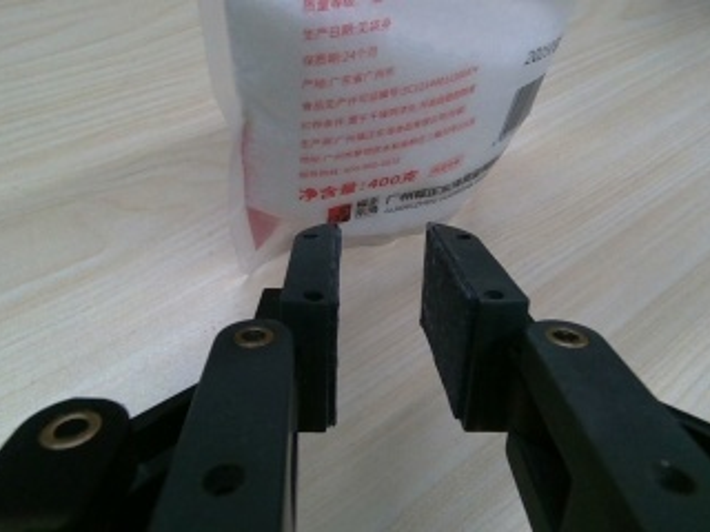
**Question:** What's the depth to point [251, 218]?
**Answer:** 14.9 cm.

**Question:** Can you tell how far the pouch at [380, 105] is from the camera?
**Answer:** 12.1 cm or so.

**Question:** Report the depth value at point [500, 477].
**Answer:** Around 13.7 cm.

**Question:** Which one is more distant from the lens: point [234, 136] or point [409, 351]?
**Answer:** Point [409, 351] is more distant.

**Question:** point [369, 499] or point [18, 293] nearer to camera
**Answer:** Point [369, 499] is closest.

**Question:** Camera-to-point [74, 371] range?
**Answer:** It's 14.1 cm away.

